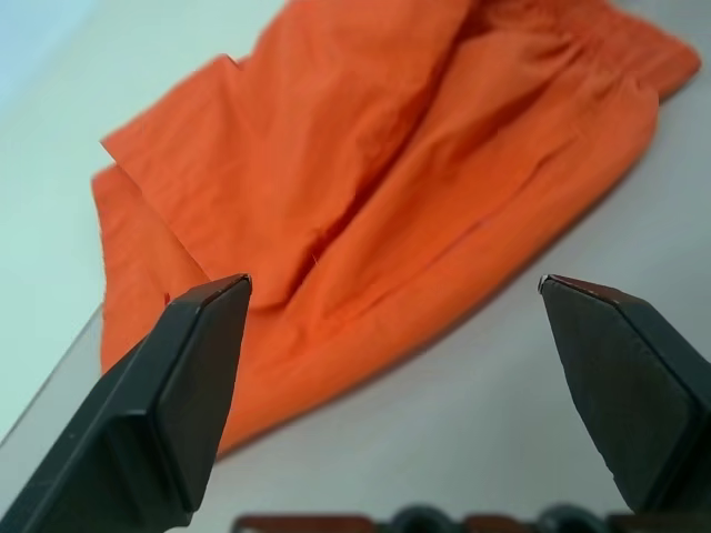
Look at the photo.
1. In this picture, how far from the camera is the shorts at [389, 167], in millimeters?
227 millimeters.
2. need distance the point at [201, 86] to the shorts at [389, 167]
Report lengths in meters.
0.18 meters.
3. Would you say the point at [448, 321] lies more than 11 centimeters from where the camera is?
Yep.
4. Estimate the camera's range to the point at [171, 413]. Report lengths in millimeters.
61 millimeters.
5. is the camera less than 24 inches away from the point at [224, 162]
Yep.
